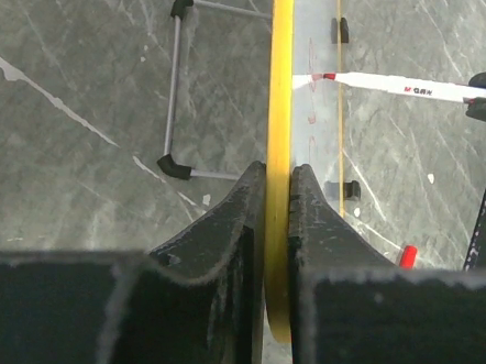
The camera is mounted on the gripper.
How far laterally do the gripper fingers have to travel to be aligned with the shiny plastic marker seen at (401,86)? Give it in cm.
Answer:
right by 5.9 cm
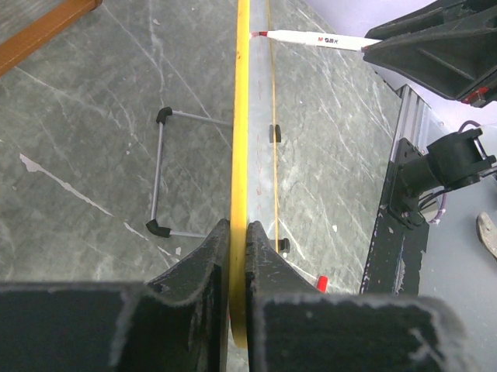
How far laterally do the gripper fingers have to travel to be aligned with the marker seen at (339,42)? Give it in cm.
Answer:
right by 6.7 cm
